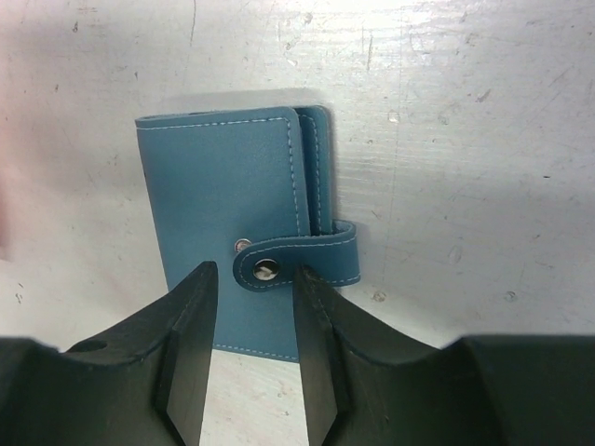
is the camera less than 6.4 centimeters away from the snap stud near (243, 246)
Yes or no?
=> no
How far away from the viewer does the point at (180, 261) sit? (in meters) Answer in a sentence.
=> Relative to the camera, the point at (180, 261) sits at a depth of 0.175 meters.
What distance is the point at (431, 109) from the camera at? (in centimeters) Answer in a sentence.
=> The range from the camera to the point at (431, 109) is 12.7 centimeters.
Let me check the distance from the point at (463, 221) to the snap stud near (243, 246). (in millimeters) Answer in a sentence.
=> The 3D distance between the point at (463, 221) and the snap stud near (243, 246) comes to 79 millimeters.
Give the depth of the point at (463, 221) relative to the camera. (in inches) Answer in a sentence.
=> The depth of the point at (463, 221) is 5.3 inches.
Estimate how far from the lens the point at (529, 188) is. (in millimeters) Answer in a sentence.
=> From the viewpoint of this photo, the point at (529, 188) is 124 millimeters away.
